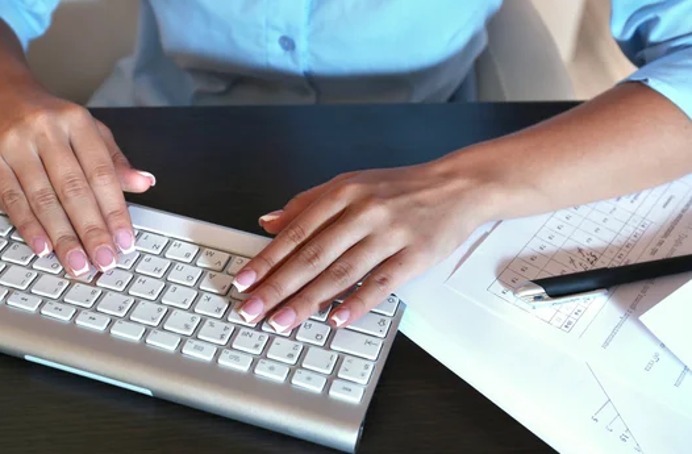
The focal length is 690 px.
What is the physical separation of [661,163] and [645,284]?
130 mm

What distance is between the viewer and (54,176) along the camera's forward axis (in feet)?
1.80

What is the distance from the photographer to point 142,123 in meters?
0.66

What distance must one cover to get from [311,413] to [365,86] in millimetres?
533

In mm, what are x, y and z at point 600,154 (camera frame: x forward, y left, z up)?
(579, -215, 61)

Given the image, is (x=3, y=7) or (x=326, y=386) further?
(x=3, y=7)

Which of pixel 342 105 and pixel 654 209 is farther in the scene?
pixel 342 105

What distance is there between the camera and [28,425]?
16.3 inches

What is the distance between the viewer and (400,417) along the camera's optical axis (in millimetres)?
429

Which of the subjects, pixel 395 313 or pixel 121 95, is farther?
pixel 121 95

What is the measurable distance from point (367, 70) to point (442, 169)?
30 centimetres

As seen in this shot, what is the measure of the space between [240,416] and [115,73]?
0.69 meters

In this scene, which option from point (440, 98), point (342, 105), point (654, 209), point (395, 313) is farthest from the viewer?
point (440, 98)

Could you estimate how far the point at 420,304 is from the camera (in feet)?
1.61

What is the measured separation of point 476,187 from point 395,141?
0.41 ft

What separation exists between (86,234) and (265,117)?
0.23m

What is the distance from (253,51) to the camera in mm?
809

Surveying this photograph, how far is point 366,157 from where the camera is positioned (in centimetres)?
62

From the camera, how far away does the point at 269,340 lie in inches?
17.6

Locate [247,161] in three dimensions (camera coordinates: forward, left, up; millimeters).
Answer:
(621, 88, 59)

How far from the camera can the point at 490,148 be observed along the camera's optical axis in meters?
0.58

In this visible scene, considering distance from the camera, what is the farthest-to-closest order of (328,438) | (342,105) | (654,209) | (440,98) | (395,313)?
(440,98) → (342,105) → (654,209) → (395,313) → (328,438)

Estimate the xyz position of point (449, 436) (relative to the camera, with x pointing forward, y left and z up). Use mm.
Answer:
(420, -63, -127)
